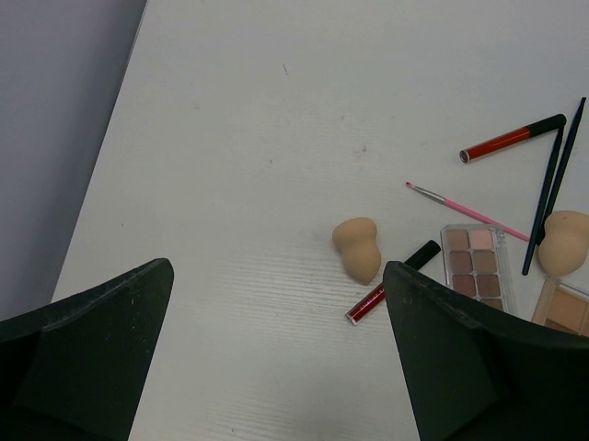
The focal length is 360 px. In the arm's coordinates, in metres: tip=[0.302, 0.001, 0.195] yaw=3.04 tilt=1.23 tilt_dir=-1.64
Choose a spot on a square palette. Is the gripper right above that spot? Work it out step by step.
Square palette: at (475, 256)
Spot straight below the gripper: (302, 314)
Offset right in the image ~ 0.155 m
Offset up in the image ~ 0.048 m
Image right, in the arm's axes = (cos(yaw), sin(yaw)) = (cos(3.04), sin(3.04)) = (-0.995, 0.101)
Image up, in the arm's axes = (-sin(yaw), cos(yaw)) = (-0.101, -0.995)
Move = offset right * image right + offset up * image up = 0.155 * (-0.995, 0.101) + 0.048 * (-0.101, -0.995) = (-0.159, -0.032) m
Target = tip + move = (0.302, 0.001) + (-0.159, -0.032) = (0.143, -0.031) m
Length of the move = sqrt((-0.159)**2 + (-0.032)**2) = 0.162 m
Lined up (within 0.02 m)? 0.162 >= 0.02, so no
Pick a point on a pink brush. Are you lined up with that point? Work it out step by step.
Pink brush: at (434, 197)
Spot straight below the gripper: (302, 314)
Offset right in the image ~ 0.127 m
Offset up in the image ~ 0.107 m
Image right, in the arm's axes = (cos(yaw), sin(yaw)) = (cos(3.04), sin(3.04)) = (-0.995, 0.101)
Image up, in the arm's axes = (-sin(yaw), cos(yaw)) = (-0.101, -0.995)
Move = offset right * image right + offset up * image up = 0.127 * (-0.995, 0.101) + 0.107 * (-0.101, -0.995) = (-0.137, -0.094) m
Target = tip + move = (0.302, 0.001) + (-0.137, -0.094) = (0.165, -0.093) m
Length of the move = sqrt((-0.137)**2 + (-0.094)**2) = 0.166 m
Lined up (within 0.02 m)? 0.166 >= 0.02, so no
